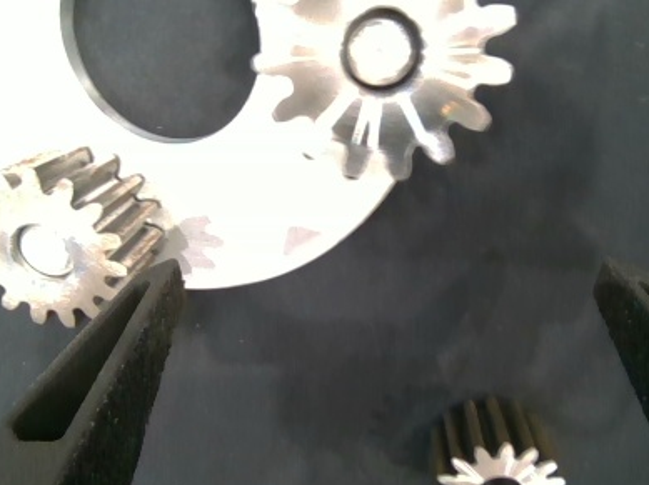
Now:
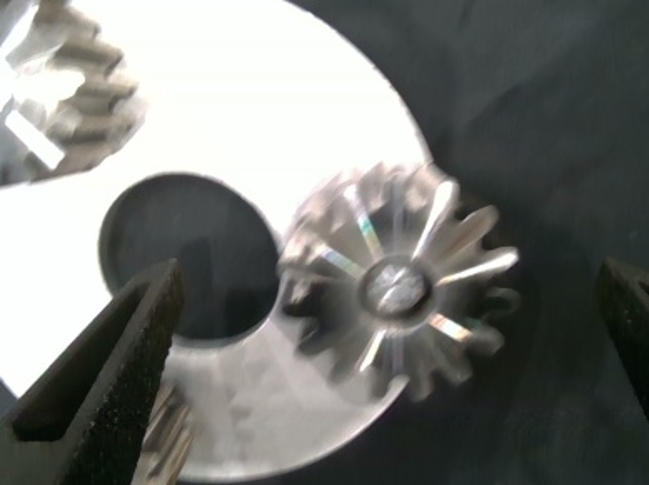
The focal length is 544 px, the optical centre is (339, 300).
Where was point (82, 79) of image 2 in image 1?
out of view
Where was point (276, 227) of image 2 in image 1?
out of view
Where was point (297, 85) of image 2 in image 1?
out of view
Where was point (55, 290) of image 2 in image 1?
[17, 59]
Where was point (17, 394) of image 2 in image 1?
out of view
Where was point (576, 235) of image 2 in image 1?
[582, 40]
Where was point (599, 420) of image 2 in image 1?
[577, 254]
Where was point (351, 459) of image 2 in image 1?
[323, 277]
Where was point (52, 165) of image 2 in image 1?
out of view
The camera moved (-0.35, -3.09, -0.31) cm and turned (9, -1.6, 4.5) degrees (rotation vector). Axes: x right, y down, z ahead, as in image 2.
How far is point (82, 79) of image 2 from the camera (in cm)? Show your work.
Match in image 1: out of view, so can't triangulate
Depth ≈ 11.8 cm
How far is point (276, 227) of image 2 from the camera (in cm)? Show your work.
Match in image 1: out of view, so can't triangulate
Depth ≈ 14.3 cm
